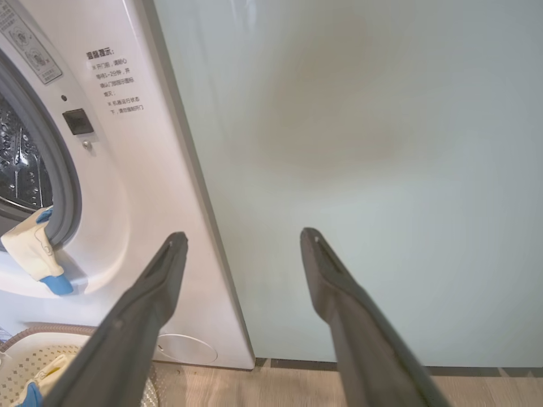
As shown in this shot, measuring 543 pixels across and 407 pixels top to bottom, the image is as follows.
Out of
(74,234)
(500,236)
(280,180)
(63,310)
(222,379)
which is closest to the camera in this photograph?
(280,180)

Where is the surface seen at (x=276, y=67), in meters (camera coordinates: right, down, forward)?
(0.003, -0.091, 0.185)

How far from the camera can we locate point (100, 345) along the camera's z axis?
0.057 meters

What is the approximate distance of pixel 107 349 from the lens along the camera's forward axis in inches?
2.23

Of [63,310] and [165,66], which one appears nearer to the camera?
[165,66]

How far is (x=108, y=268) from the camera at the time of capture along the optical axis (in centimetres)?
34.6

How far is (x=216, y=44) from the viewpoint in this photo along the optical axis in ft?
0.583

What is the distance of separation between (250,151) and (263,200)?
0.161 feet

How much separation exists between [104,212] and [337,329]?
300mm

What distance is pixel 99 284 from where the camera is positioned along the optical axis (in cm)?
35.6

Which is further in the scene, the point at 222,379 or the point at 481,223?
the point at 222,379

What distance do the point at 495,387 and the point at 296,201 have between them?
1.622ft

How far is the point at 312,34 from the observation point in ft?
0.568

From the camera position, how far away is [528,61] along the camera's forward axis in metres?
0.179

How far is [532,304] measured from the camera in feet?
1.041

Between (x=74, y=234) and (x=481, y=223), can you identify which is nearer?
(x=481, y=223)

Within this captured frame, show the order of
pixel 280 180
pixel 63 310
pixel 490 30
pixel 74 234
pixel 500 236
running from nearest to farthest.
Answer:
pixel 490 30 → pixel 280 180 → pixel 500 236 → pixel 74 234 → pixel 63 310

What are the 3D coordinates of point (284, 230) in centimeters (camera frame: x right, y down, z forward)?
(1.2, 2.6, 27.1)

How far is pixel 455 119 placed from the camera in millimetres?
202

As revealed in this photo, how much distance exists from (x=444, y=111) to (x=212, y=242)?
0.228 m

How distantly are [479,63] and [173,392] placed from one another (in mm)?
601

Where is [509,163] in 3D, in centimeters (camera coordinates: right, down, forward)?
(17.9, -3.1, 22.0)

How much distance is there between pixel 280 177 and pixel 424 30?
134 mm
